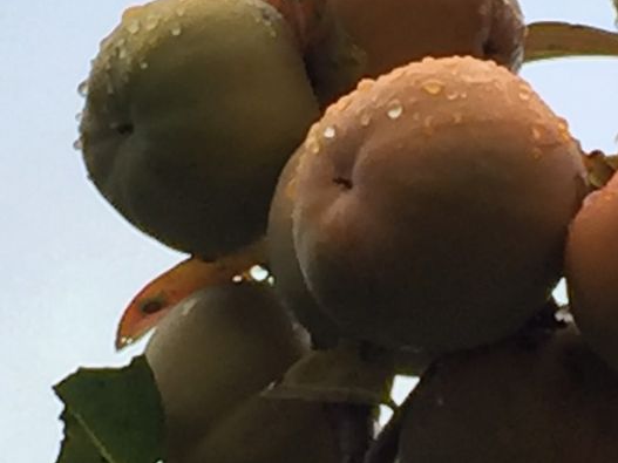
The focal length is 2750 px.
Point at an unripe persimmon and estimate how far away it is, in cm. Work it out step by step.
Position in the image: (434, 205)
Edge pixels: (338, 326), (529, 87)
Apparent span = sqrt((529 - 338)^2 + (326 - 87)^2) = 306 px
True span ≈ 6.3 cm
Depth = focal length * true span / apparent span = 2750 * 6.3 / 306 = 56.6 cm
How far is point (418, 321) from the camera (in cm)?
57.3
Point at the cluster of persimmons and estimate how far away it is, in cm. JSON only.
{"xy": [502, 179], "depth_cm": 56.6}
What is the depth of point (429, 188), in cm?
56.4
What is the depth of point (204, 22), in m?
0.618
